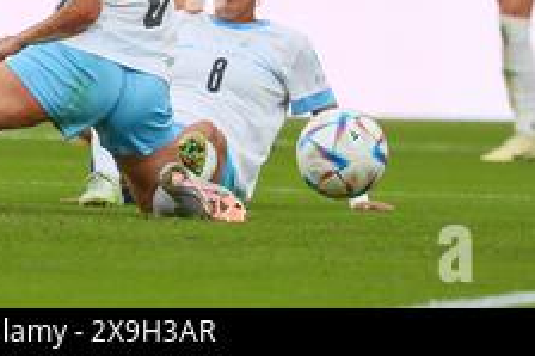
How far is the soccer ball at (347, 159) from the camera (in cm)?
942.2
